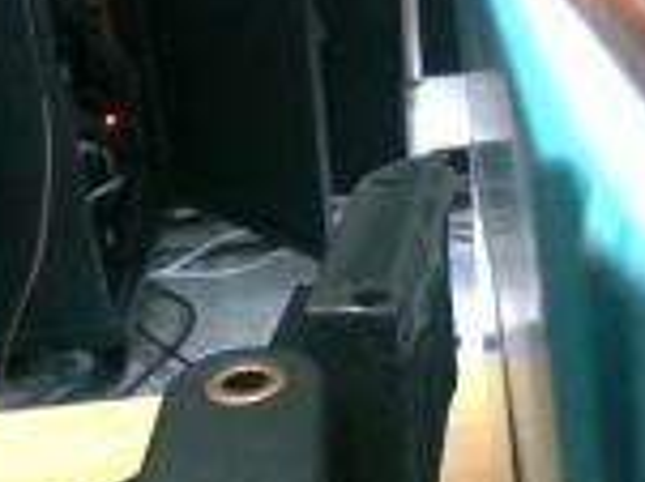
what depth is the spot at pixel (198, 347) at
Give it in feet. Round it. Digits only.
6
